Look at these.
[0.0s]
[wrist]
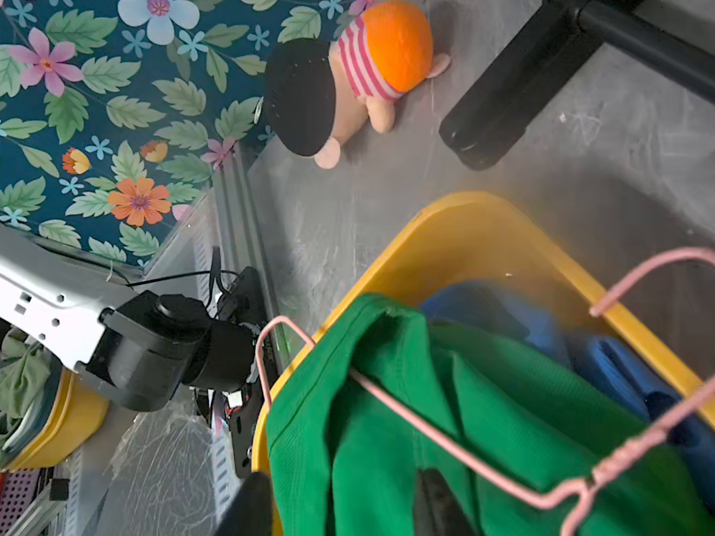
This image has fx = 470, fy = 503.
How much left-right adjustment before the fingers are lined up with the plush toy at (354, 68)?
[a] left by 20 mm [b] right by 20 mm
[b]
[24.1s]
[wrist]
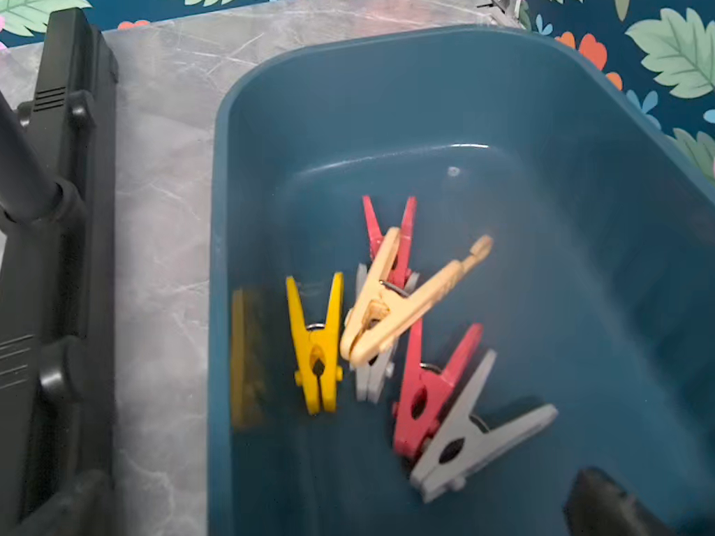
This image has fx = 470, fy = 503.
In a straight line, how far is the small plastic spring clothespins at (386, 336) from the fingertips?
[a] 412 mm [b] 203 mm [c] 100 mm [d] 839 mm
[c]
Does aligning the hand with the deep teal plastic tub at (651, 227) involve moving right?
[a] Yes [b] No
[a]
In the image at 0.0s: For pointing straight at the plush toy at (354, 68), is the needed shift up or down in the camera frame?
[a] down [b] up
[b]
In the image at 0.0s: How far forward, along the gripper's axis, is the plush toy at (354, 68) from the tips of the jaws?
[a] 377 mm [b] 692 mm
[a]
